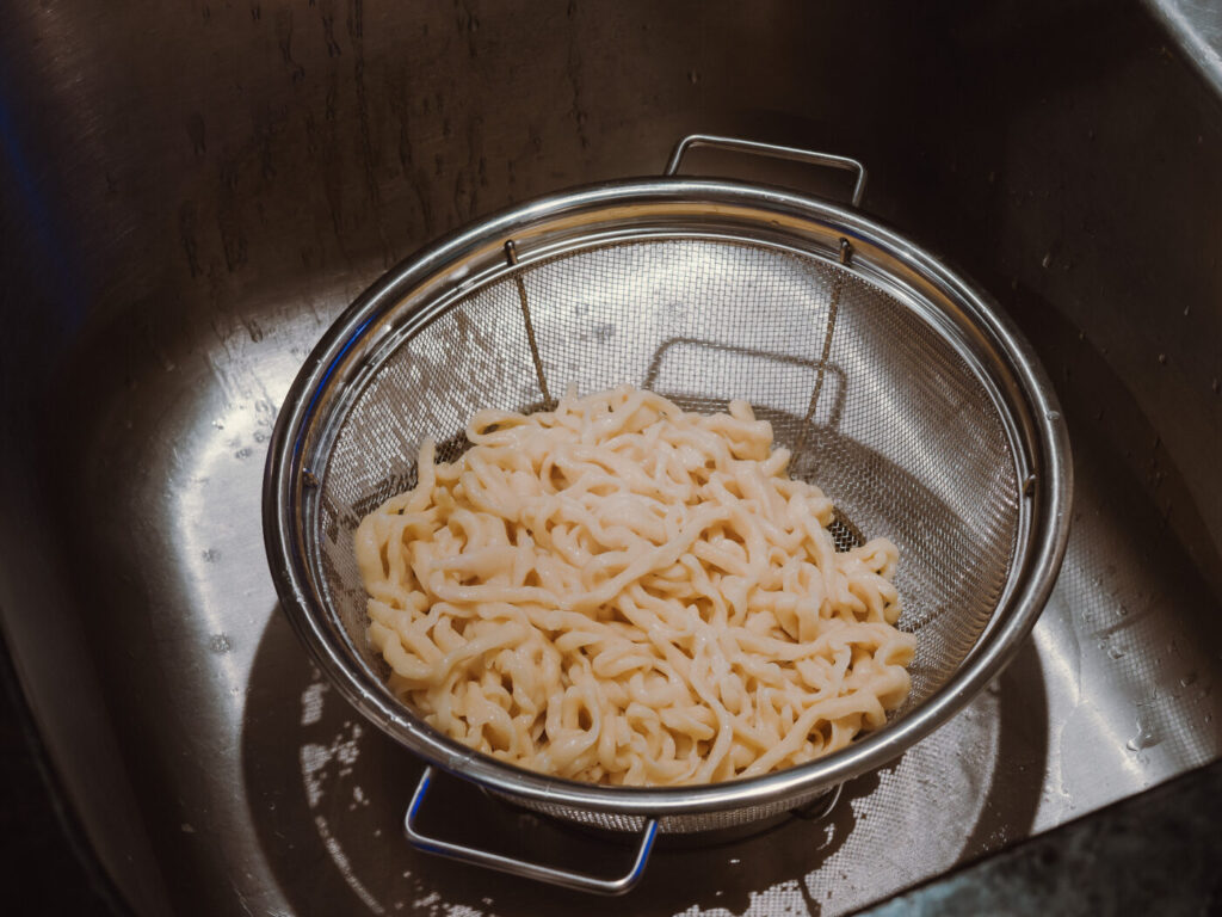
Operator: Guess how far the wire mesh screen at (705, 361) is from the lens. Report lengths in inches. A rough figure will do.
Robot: 23 in
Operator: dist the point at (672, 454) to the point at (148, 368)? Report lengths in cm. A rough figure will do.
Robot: 19 cm
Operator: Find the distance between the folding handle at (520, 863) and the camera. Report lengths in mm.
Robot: 419 mm
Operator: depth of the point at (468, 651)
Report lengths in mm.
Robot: 473 mm
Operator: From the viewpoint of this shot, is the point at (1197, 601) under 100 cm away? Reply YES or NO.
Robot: YES
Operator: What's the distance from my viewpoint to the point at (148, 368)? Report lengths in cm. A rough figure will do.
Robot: 58 cm
